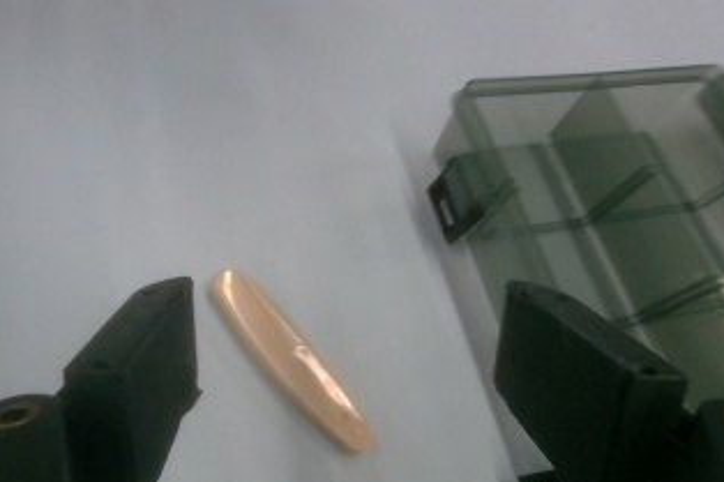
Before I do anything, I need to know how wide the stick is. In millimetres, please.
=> around 16 millimetres
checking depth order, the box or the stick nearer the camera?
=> the stick
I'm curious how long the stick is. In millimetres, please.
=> around 79 millimetres
